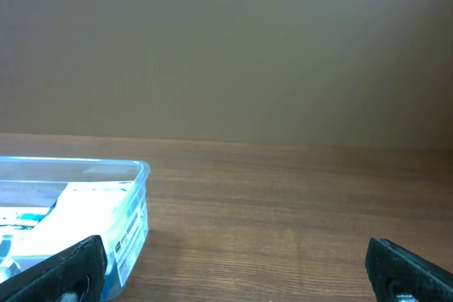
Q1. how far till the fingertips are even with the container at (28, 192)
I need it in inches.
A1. 8.2 in.

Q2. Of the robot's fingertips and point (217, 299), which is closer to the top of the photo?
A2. The robot's fingertips.

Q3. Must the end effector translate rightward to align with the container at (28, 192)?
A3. No.

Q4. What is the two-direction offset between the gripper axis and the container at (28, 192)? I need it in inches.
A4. 10.5 in left; 4.5 in down.

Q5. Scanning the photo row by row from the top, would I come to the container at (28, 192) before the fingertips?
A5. Yes.

